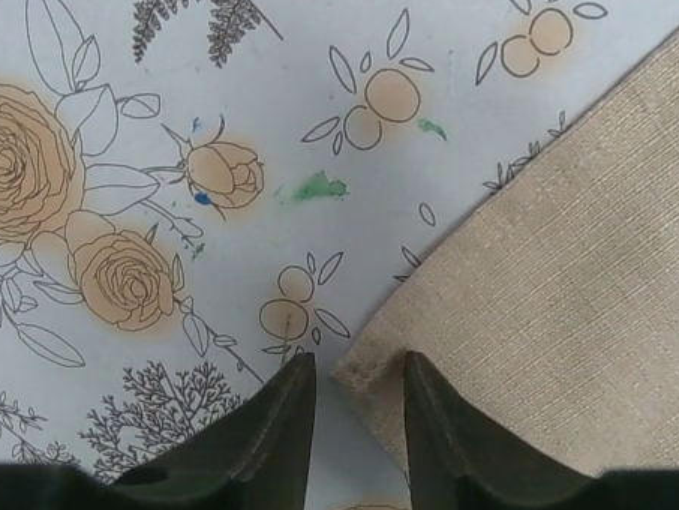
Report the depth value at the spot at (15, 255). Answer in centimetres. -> Around 15.7 centimetres.
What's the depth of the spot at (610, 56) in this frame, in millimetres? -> Around 128 millimetres.
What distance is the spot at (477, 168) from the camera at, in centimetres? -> Around 13.7 centimetres.
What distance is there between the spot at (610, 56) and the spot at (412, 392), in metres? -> Around 0.085 metres.
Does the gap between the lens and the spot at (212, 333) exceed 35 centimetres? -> No.
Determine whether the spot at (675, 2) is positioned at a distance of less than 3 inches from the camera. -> No.
